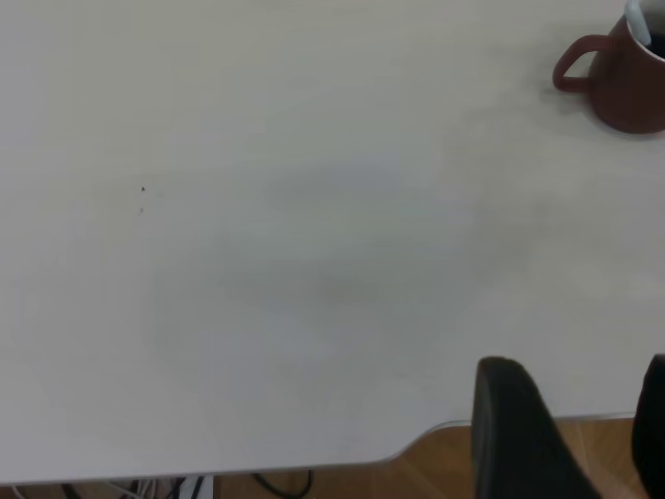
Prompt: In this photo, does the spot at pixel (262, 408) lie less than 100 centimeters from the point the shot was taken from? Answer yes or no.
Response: yes

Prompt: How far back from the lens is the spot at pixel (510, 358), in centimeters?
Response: 48.3 centimeters

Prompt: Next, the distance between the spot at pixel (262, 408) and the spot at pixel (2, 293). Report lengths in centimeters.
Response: 22.9 centimeters

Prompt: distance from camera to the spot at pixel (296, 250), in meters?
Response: 0.524 meters

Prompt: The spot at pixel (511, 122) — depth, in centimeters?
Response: 57.9 centimeters

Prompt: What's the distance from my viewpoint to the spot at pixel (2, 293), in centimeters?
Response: 51.0 centimeters

